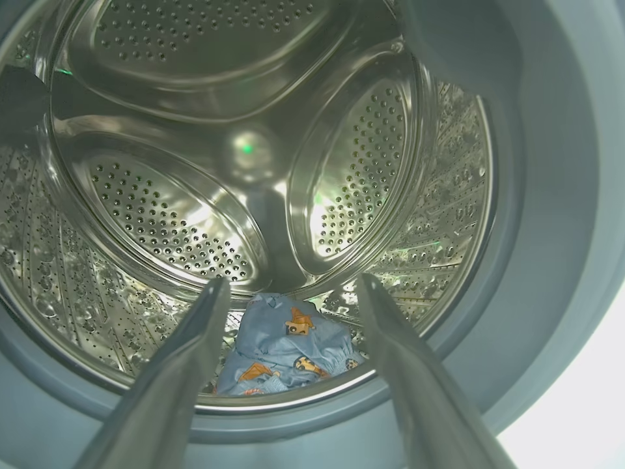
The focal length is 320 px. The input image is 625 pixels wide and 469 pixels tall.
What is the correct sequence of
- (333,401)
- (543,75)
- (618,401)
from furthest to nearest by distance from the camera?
(333,401), (618,401), (543,75)

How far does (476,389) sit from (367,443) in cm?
8.6

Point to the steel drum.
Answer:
(178, 215)

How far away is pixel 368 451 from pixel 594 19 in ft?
0.788

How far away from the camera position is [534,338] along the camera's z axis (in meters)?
0.151

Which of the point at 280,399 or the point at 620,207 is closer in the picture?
the point at 620,207

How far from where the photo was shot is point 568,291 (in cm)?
13.4

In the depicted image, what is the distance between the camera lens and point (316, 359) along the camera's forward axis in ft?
0.995

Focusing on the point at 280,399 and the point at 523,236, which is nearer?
the point at 523,236

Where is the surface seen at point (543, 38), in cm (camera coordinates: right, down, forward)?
(6.2, -5.3, 8.4)

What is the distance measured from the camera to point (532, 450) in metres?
0.194

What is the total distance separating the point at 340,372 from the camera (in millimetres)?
291

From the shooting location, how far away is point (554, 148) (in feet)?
0.362

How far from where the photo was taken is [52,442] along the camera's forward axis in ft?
0.552

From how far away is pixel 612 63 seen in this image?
80mm

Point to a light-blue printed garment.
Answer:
(282, 346)

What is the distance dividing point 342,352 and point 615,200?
24.5 cm

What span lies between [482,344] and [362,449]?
0.107 metres

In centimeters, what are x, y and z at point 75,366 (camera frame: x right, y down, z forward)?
(-16.6, 9.3, 21.3)
